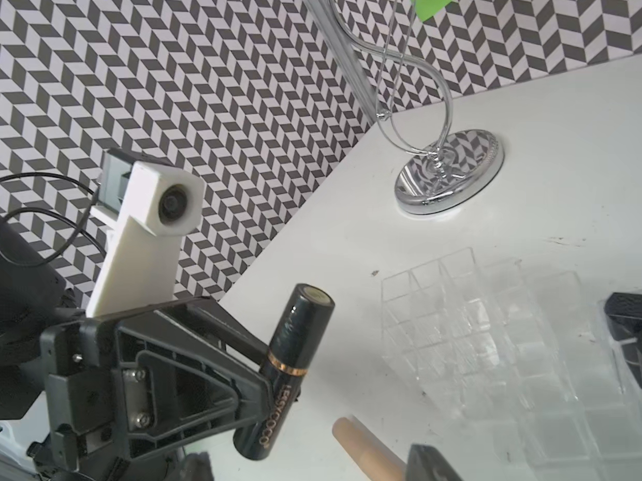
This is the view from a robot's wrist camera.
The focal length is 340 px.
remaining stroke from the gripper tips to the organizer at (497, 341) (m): 0.17
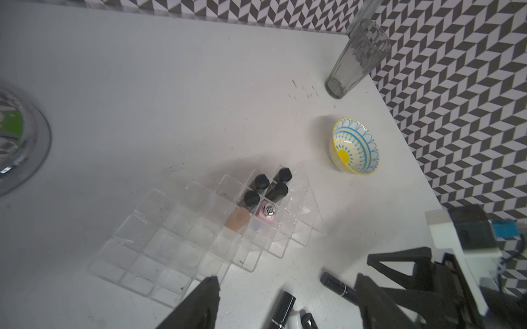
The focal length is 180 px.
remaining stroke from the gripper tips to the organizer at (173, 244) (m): 0.12
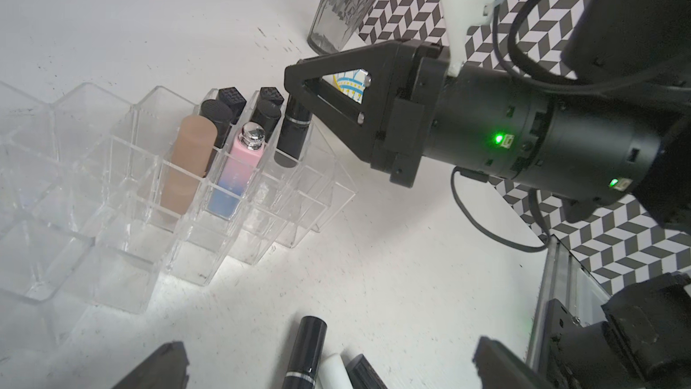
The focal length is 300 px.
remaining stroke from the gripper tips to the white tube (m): 0.06
